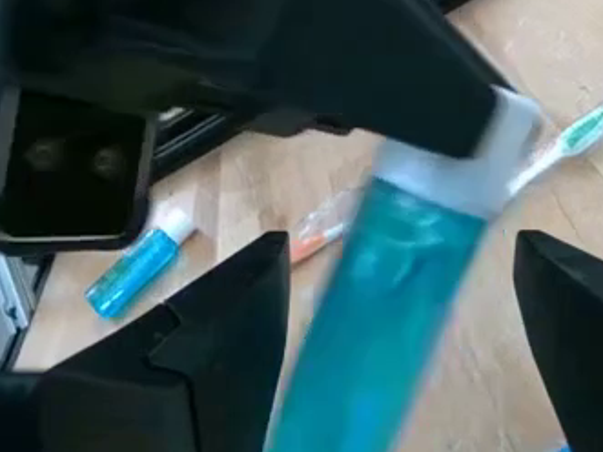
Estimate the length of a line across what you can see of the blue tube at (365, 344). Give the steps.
Actual span ≈ 1.9 cm
Endpoints: (312, 322), (423, 368)
Apparent span = √((423 - 312)² + (368 - 322)²) = 120 px
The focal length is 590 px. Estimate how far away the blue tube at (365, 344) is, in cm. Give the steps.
Distance from the camera = focal length · actual span / apparent span = 590 · 1.9 / 120 = 9.3 cm
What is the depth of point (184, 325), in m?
0.068
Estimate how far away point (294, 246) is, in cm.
37.3
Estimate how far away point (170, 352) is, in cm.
6.2
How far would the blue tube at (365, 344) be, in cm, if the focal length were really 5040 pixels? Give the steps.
Distance from the camera = focal length · actual span / apparent span = 5040 · 1.9 / 120 = 79.8 cm
